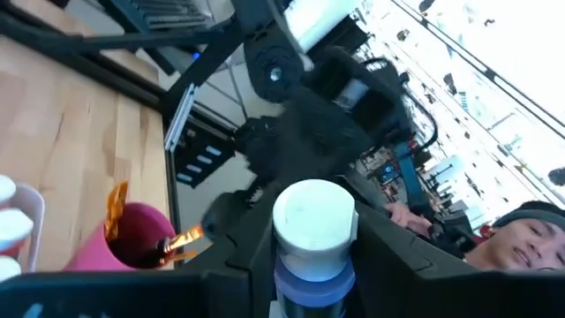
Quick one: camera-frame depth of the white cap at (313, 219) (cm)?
8.9 cm

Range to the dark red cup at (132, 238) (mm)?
314 mm

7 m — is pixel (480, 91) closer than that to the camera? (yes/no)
Yes

